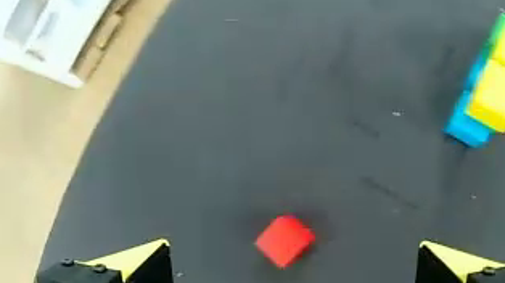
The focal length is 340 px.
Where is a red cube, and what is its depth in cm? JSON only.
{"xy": [285, 238], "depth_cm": 24.8}
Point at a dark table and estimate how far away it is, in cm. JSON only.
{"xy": [293, 52], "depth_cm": 30.9}
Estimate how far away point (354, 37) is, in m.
0.296
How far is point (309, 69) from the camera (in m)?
0.301
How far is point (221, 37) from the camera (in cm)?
33.4
